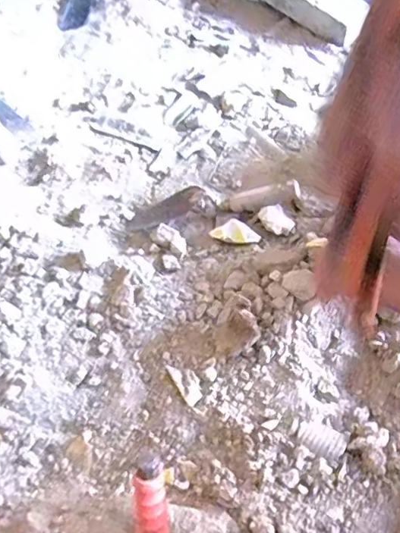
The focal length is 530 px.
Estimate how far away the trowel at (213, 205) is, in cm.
93.8
